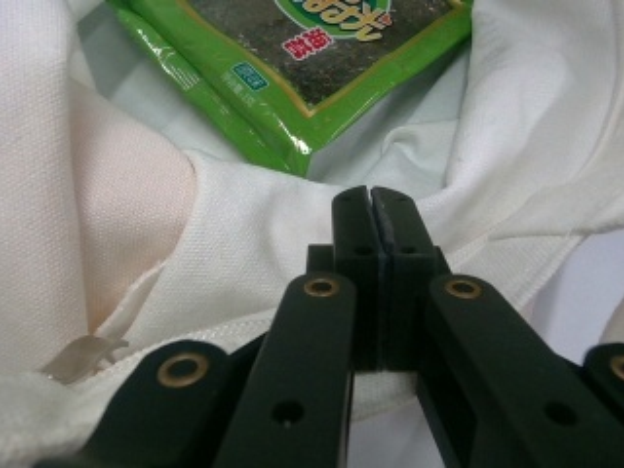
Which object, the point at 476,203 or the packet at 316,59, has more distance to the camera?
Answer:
The packet at 316,59
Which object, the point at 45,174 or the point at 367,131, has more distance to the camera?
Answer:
The point at 367,131
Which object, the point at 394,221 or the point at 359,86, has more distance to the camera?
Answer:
The point at 359,86
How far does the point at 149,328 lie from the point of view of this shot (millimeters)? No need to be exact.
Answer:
98 mm
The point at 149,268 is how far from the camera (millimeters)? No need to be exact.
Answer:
101 mm
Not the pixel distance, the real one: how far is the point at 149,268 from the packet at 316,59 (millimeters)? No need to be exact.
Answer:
103 mm
